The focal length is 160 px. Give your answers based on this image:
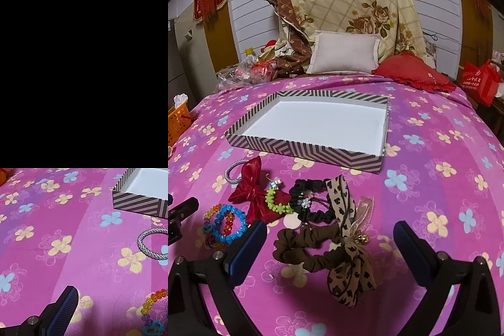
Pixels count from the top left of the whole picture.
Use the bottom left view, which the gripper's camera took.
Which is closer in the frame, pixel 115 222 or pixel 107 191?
pixel 115 222

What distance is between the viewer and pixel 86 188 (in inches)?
13.20

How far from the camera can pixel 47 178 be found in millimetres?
419

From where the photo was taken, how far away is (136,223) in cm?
23.5

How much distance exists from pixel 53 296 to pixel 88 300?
0.144ft

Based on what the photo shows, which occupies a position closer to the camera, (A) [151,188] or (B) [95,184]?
(A) [151,188]

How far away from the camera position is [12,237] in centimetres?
27.8

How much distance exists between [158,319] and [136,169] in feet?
1.117

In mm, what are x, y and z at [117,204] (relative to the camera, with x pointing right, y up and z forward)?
(55, 81, 257)

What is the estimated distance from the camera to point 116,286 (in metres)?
0.178

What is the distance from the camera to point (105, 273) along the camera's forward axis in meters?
0.192

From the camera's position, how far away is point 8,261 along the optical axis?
0.241 meters

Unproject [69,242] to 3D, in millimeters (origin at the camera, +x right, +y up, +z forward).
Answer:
(-22, 14, 239)

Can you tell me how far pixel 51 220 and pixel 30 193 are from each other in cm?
13.7

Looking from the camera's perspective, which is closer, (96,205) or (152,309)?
(152,309)

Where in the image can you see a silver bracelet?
[158,247]

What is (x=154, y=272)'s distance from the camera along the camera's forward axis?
177mm

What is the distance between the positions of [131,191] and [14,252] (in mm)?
251
